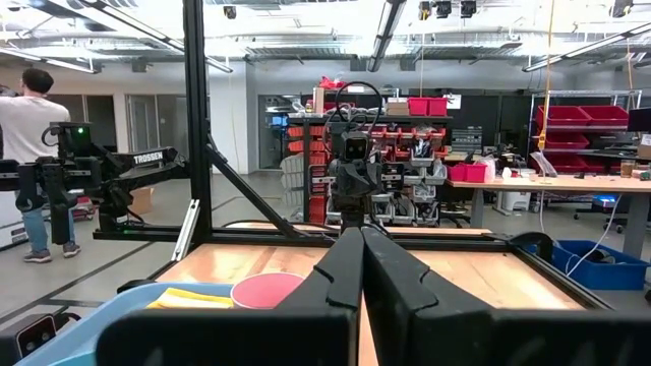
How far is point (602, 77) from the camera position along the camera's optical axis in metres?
4.478

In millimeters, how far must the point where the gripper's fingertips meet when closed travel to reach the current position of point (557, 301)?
579

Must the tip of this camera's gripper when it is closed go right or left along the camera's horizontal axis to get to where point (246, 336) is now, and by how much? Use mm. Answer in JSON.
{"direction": "left", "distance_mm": 19}

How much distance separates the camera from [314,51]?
4865 millimetres

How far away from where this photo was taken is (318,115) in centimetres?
255.3

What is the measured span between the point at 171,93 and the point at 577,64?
588.9 cm

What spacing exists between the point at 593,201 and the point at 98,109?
22.460 feet

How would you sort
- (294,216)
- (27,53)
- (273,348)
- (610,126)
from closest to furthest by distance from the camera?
1. (273,348)
2. (294,216)
3. (610,126)
4. (27,53)

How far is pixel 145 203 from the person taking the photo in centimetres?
357.9

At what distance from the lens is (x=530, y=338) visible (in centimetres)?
3.5

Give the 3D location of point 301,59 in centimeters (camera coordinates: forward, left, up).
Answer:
(507.4, 38.4, 192.6)

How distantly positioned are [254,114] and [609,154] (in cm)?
453.0

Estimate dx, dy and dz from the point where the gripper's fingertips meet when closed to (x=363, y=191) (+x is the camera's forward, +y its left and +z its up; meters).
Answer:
(0.470, -0.054, 0.007)

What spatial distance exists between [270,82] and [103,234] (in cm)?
466.5

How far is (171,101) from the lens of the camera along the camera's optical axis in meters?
5.122

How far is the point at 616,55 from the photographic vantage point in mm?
4416

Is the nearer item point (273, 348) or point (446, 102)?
point (273, 348)

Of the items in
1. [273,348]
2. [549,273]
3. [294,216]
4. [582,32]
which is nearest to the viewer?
[273,348]

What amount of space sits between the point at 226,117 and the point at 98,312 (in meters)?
4.988

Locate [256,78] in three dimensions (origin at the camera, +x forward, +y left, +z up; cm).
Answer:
(513.6, 108.5, 164.9)

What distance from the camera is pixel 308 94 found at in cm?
513.4

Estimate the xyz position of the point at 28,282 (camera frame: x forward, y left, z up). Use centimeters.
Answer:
(231.8, 210.2, -68.7)

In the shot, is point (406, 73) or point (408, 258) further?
point (406, 73)

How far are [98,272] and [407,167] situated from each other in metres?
2.415

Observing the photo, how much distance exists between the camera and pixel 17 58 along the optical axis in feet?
15.356

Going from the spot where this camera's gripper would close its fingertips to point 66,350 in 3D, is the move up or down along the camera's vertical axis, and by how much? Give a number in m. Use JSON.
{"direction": "down", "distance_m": 0.174}

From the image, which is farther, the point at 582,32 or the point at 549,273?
the point at 582,32
